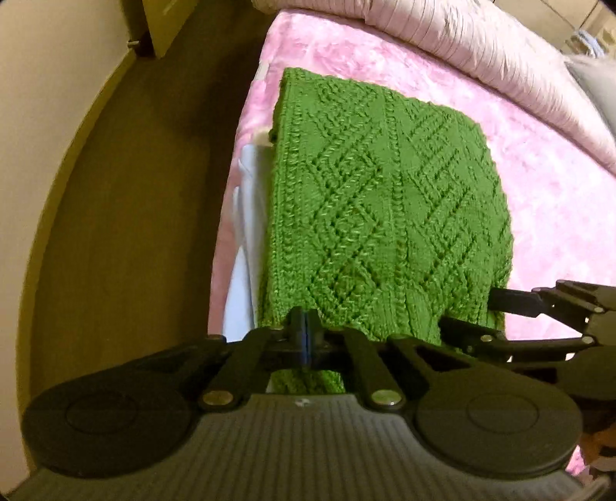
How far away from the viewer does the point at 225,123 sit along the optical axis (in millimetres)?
1053

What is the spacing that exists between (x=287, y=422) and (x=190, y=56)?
1.643m

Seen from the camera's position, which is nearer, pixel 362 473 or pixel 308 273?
pixel 362 473

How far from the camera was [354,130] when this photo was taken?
0.629 feet

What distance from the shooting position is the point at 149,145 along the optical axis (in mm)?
984

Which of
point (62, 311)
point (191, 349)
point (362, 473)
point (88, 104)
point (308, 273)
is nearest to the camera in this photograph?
point (362, 473)

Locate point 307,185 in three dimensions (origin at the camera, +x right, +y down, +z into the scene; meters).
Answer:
(0.004, -0.037, 0.171)

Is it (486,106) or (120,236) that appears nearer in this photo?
(486,106)

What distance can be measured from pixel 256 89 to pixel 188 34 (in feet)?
4.868

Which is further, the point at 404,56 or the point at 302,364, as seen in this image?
the point at 404,56

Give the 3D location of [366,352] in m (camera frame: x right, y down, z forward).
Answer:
(0.020, 0.033, 0.083)

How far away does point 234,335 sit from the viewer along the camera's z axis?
0.168m

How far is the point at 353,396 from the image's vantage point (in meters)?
0.062

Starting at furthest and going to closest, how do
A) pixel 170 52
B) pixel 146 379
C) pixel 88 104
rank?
pixel 170 52 → pixel 88 104 → pixel 146 379

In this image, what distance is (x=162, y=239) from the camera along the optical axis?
0.876 m

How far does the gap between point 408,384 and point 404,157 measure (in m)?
0.164

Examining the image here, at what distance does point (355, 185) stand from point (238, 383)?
140 millimetres

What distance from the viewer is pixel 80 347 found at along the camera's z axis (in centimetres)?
70.7

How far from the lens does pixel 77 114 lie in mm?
848

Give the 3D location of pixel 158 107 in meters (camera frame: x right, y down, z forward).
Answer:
(-0.628, -0.613, 1.051)

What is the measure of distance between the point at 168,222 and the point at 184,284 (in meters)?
0.224

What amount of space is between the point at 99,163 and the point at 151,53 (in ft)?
2.415

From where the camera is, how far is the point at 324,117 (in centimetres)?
19.2
